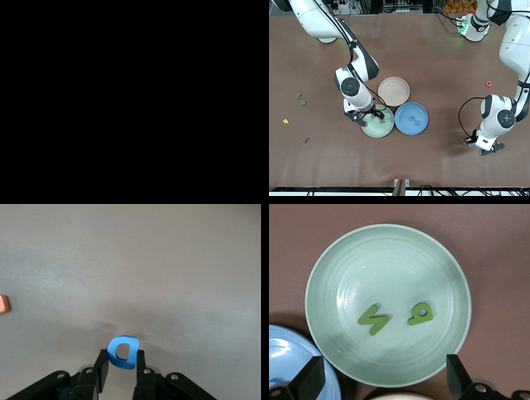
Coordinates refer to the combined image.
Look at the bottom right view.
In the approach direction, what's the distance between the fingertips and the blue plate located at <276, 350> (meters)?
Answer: 0.12 meters
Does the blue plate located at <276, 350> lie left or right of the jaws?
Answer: Left
